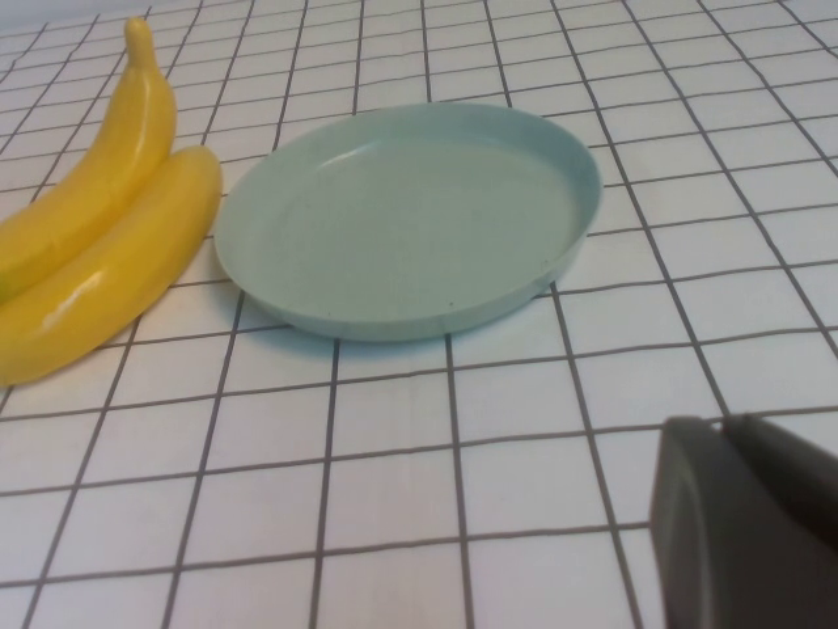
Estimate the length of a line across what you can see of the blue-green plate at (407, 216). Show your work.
Physical size ≈ 18.4 cm
Edges: (215, 247), (599, 199)
Size in the image = √((599 - 215)² + (247 - 199)²) = 387 px
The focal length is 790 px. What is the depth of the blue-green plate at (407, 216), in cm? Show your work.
Depth = focal length × physical size / size in the image = 790 × 18.4 / 387 = 37.6 cm
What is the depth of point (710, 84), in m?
0.48
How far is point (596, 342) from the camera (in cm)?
32.3
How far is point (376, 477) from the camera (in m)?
0.28
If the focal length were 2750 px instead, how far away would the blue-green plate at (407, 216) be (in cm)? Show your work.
Depth = focal length × physical size / size in the image = 2750 × 18.4 / 387 = 130.7 cm
